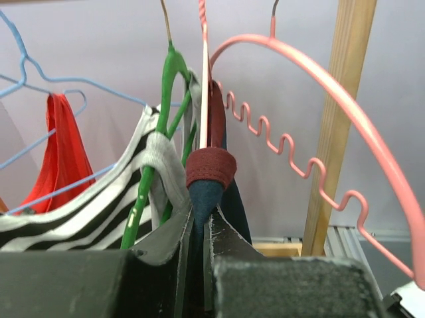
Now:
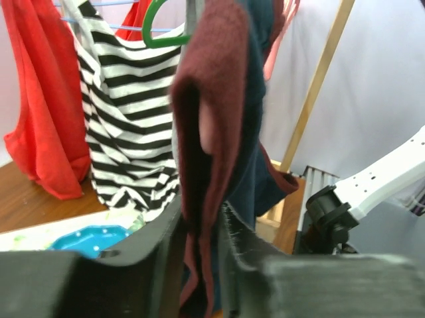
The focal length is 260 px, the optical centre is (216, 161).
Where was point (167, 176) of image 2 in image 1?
out of view
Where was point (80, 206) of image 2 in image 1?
out of view
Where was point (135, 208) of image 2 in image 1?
out of view
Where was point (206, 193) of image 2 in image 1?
moved
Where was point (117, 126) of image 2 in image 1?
out of view
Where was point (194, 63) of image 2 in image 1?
moved
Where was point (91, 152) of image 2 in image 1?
out of view
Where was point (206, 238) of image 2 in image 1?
moved
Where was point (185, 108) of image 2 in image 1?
moved
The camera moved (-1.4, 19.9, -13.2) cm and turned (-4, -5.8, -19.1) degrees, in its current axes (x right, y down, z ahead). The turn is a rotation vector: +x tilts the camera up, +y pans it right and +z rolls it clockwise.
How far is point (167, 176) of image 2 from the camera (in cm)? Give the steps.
Match in image 1: out of view, so can't triangulate
Estimated depth ≈ 52.4 cm
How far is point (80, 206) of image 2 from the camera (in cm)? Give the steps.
Match in image 1: out of view, so can't triangulate
Estimated depth ≈ 55.8 cm
